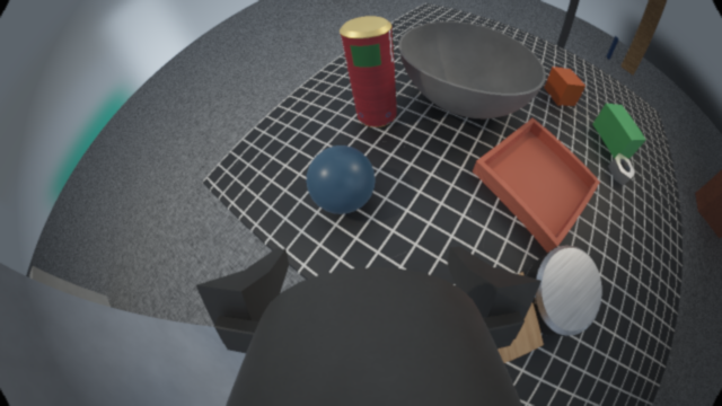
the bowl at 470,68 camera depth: 34 centimetres.
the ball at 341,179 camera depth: 21 centimetres.
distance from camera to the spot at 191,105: 171 centimetres.
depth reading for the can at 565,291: 16 centimetres.
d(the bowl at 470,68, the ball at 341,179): 30 centimetres.
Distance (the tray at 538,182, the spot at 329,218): 25 centimetres.
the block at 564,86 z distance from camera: 27 centimetres.
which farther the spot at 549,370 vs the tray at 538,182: The tray at 538,182.
